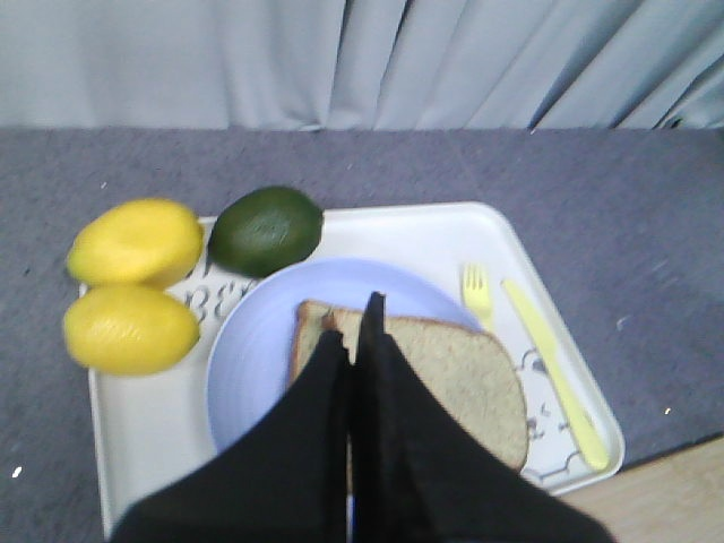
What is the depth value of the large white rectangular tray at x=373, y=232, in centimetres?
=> 49.4 cm
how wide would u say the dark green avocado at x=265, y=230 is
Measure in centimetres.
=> 5.8 cm
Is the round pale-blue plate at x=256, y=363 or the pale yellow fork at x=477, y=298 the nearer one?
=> the round pale-blue plate
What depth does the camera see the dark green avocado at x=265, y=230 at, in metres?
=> 0.389 m
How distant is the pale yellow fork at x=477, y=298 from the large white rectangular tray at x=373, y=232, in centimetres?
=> 10.8 cm
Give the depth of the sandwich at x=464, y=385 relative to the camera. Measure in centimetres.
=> 37.2 cm
